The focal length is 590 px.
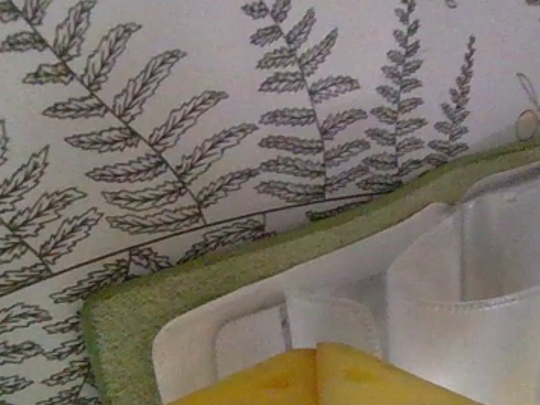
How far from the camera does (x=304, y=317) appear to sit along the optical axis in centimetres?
11.1

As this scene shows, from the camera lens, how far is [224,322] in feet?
0.34

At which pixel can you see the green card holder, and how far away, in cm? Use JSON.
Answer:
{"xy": [507, 251], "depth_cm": 14.0}

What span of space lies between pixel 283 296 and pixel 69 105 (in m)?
0.05

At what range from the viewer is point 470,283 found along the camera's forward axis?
5.39 inches

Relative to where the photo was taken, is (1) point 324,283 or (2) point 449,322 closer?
(1) point 324,283

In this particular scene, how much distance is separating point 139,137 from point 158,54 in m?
0.01

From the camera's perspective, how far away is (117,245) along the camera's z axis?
94 millimetres

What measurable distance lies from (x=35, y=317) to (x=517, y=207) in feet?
0.34

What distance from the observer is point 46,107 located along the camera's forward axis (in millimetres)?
83

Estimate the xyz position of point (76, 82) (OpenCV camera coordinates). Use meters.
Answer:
(-0.027, -0.017, 0.084)

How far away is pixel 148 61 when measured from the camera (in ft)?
0.29

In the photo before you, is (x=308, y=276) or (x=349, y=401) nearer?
(x=349, y=401)

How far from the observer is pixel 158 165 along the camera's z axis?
0.307 feet

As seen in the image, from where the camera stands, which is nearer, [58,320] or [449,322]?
[58,320]

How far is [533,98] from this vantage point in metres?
0.14

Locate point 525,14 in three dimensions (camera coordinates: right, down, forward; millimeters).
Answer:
(59, -43, 130)
